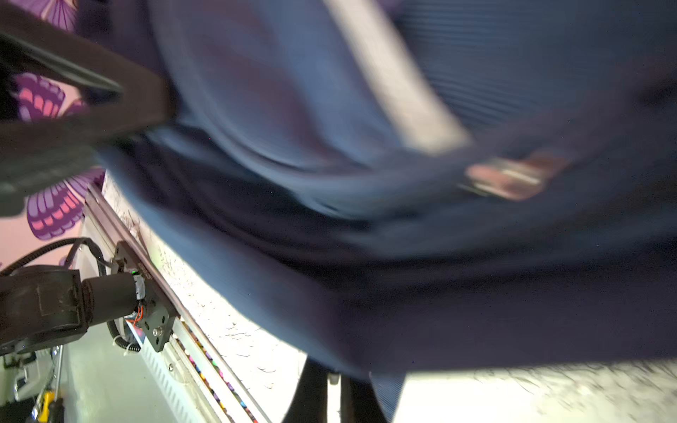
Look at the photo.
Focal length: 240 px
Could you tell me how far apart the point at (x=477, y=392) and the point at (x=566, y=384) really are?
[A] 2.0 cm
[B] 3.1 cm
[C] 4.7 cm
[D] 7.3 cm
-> C
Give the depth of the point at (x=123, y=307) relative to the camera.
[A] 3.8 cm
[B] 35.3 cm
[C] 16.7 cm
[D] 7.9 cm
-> B
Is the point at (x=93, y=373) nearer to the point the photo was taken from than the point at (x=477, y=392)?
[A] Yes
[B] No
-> B
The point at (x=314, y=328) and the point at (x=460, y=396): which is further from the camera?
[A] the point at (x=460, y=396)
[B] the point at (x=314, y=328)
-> A
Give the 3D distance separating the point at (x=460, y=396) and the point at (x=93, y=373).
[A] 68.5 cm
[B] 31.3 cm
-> A
